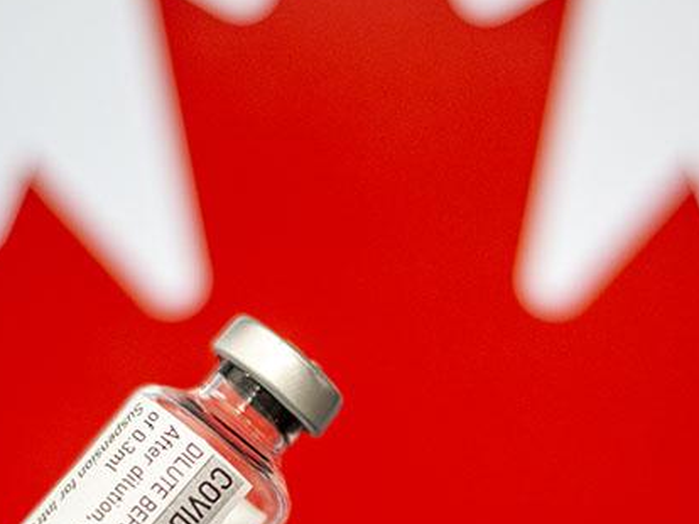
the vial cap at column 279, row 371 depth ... 12 centimeters
